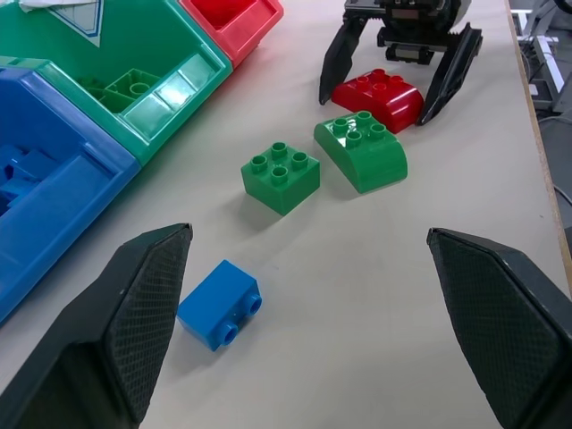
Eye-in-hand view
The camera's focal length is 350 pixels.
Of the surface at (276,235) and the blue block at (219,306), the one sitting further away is the surface at (276,235).
